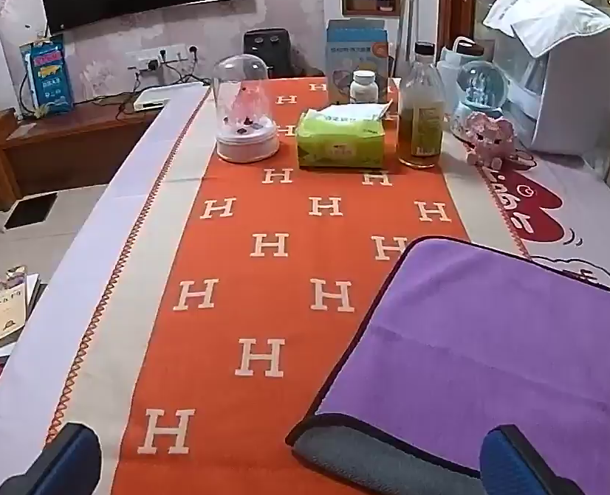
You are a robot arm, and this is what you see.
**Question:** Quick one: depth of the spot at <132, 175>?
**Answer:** 29.1 inches.

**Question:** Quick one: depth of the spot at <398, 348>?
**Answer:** 16.7 inches.

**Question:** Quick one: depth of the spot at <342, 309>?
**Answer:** 18.7 inches.

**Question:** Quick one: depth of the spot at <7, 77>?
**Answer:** 84.3 inches.

